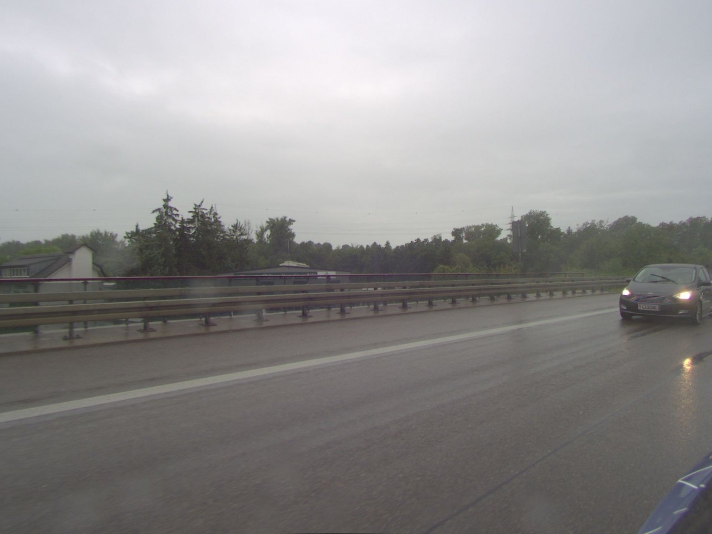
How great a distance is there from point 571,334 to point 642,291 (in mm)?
4323

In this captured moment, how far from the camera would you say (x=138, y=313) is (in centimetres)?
838

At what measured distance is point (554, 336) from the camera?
9.25m

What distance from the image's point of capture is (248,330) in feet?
30.3

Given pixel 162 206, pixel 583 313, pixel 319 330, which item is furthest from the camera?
pixel 162 206

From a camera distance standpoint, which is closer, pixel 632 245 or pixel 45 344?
pixel 45 344

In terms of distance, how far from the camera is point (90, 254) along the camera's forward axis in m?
54.8

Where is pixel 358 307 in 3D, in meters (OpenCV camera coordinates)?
(0.07, 1.19, 13.56)

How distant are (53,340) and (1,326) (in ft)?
2.74

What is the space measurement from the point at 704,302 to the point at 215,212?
73.9m

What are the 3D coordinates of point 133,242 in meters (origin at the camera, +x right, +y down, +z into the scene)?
(-24.60, -2.60, 47.78)

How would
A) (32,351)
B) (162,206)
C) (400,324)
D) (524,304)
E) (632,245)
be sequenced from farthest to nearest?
1. (162,206)
2. (632,245)
3. (524,304)
4. (400,324)
5. (32,351)

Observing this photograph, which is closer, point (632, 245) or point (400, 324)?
point (400, 324)

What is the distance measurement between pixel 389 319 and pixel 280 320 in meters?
2.86

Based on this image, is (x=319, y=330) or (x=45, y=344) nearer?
(x=45, y=344)

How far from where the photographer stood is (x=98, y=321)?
8.91 m

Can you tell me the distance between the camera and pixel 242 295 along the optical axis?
11.2 metres

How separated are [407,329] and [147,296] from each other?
5.55 metres

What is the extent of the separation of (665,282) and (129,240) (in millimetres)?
51132

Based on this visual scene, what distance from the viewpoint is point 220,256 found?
75782 millimetres

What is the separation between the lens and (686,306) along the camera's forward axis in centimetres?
1177

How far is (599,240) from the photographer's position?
48116 millimetres

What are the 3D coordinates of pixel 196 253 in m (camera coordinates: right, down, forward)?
(-23.01, -1.86, 62.54)
